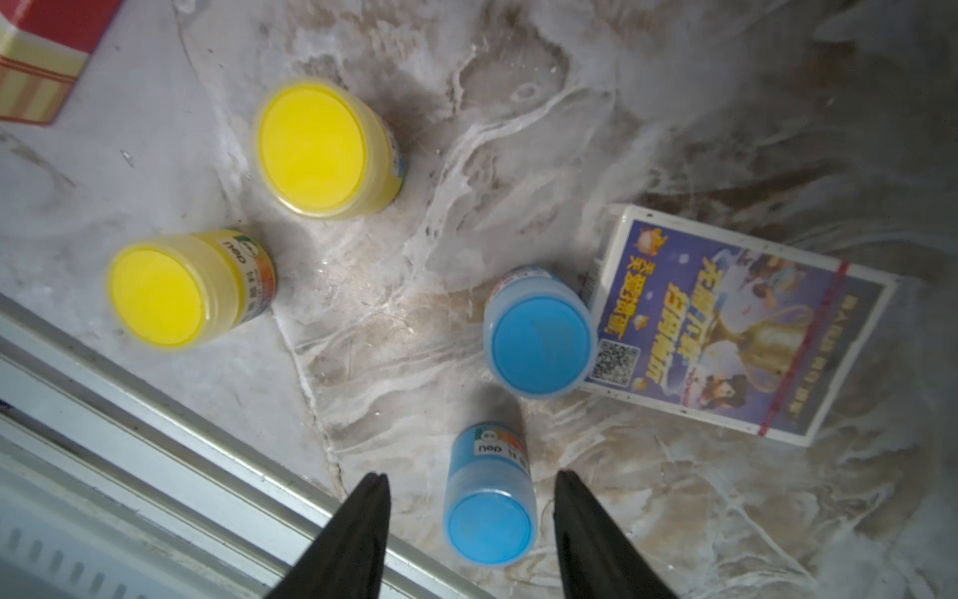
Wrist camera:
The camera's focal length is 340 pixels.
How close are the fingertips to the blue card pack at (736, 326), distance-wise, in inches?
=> Close to 3.8 in.
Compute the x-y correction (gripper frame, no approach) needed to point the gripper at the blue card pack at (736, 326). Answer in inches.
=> It's 3.4 in to the right and 1.2 in up in the gripper's frame.
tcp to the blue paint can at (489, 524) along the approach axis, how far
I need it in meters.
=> About 0.009 m, forward only.
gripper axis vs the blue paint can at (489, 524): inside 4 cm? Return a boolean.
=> true
